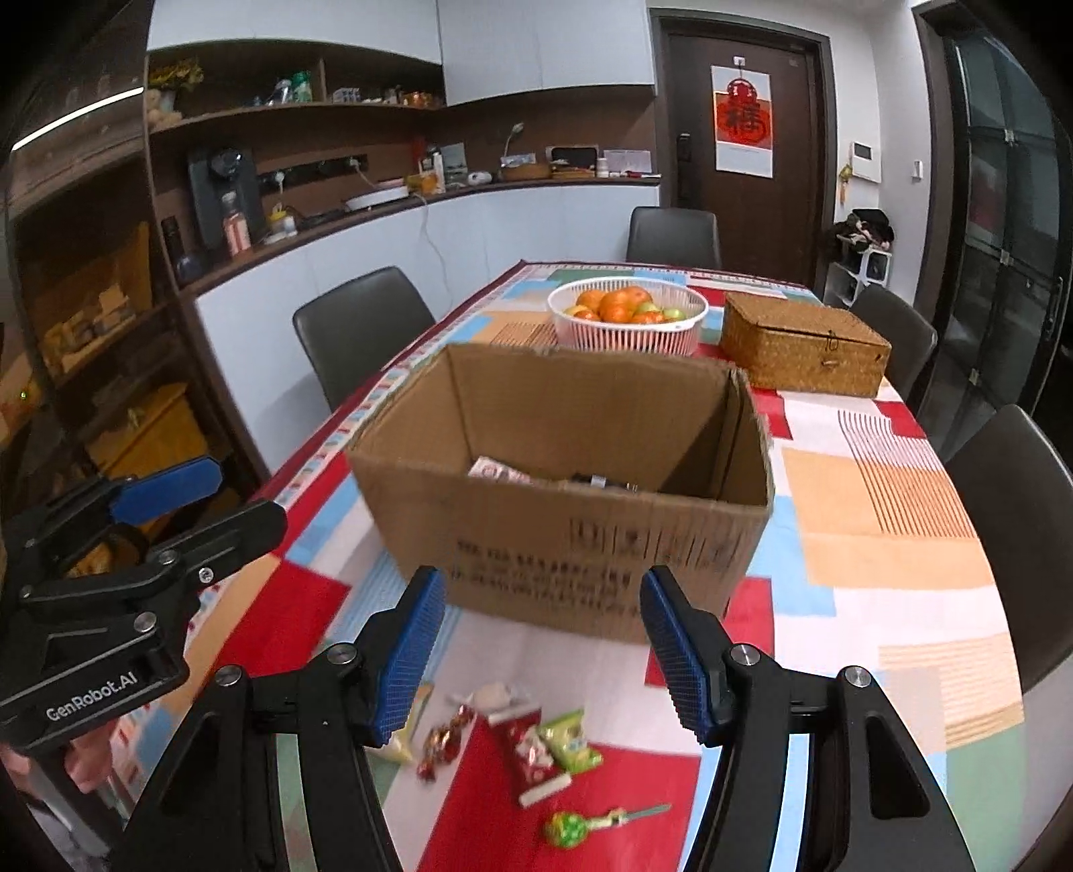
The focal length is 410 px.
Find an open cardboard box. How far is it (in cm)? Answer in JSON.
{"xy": [571, 529], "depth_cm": 19.9}
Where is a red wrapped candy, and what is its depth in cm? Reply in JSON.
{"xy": [442, 742], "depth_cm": 21.0}
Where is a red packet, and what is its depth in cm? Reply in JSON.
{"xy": [527, 754], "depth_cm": 20.0}
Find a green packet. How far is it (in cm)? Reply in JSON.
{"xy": [571, 742], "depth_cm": 20.6}
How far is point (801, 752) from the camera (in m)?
0.185
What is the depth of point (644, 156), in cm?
163.8
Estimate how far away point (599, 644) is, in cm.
27.6
